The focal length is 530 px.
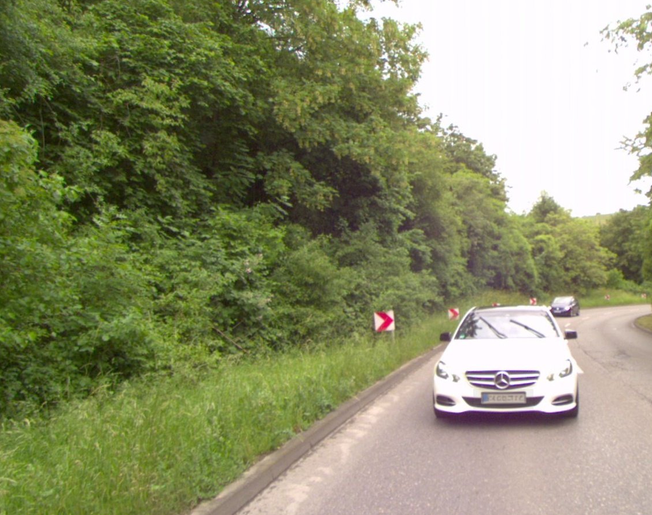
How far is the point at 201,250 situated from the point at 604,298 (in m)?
52.4

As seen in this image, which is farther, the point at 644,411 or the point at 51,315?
the point at 644,411

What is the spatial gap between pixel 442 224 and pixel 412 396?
17.6 m

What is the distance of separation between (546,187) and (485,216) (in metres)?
29.4

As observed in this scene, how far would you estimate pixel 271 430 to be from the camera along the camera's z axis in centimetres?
552

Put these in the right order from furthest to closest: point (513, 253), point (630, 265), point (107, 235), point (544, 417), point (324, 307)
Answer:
point (630, 265), point (513, 253), point (324, 307), point (107, 235), point (544, 417)

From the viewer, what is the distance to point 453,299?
29.0 meters

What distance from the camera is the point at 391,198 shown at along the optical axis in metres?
18.5

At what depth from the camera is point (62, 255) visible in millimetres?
5894

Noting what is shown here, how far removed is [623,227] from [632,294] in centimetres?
1550

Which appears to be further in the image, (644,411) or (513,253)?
(513,253)

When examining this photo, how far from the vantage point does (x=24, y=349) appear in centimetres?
595

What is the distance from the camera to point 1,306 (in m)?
6.08

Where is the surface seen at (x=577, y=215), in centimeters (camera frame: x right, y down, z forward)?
(2983, -528, 5772)

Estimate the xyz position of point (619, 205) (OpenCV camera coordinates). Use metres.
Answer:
(43.40, -8.21, 70.65)

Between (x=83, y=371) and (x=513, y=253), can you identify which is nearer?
(x=83, y=371)

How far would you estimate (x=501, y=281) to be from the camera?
1625 inches

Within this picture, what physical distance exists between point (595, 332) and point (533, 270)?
74.5 ft

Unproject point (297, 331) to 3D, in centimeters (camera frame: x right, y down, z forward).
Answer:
(-47, 163, 1200)

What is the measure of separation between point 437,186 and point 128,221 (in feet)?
54.4

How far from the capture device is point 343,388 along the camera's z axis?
7848 millimetres

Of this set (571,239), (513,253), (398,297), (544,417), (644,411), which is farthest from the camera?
(571,239)

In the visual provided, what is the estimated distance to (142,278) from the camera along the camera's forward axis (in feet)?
30.9
